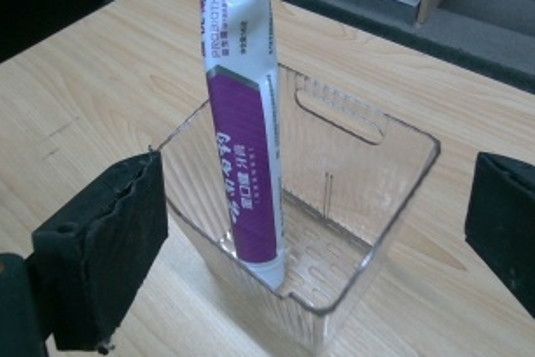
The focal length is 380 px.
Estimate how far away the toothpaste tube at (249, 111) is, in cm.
19.3
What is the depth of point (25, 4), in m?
1.174
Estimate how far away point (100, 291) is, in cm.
6.6
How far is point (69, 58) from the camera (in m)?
0.411
